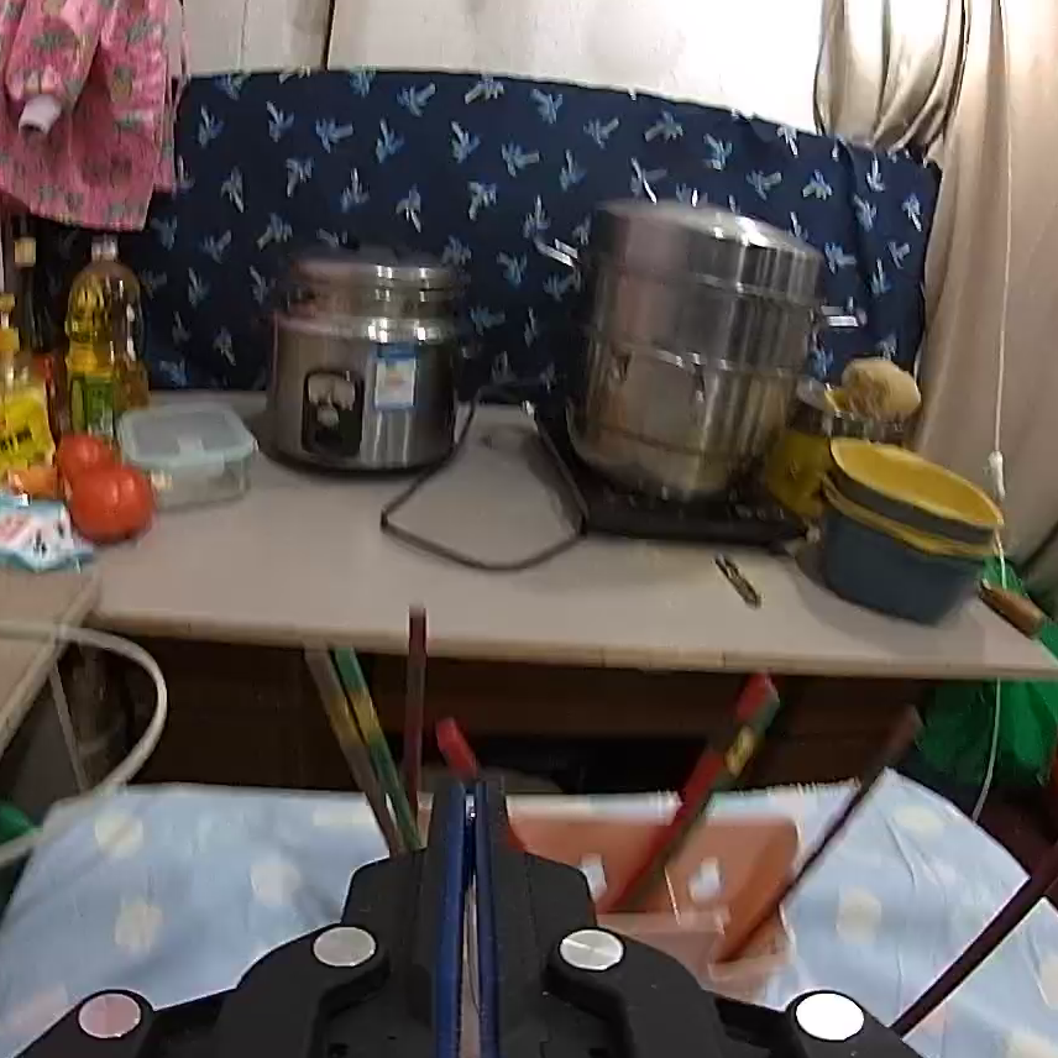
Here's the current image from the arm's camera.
What would you say the width of the rice cooker is?
(A) 348 millimetres (B) 225 millimetres
B
From this vantage point, how far off is the pink holder?
(A) 1164 millimetres (B) 639 millimetres (C) 351 millimetres (D) 193 millimetres
C
I'd like the distance from the camera to the desk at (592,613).
(A) 708 millimetres (B) 1408 millimetres (C) 5571 millimetres (D) 2800 millimetres
A
Estimate how far from the lens the rice cooker is.
(A) 1583 millimetres (B) 826 millimetres
B
Could you tell me how far apart the desk and the tall steamer at (691,354) really are?
(A) 297 millimetres (B) 429 millimetres
A
How far off is the tall steamer from whoever took this picture?
(A) 1190 millimetres (B) 747 millimetres
B
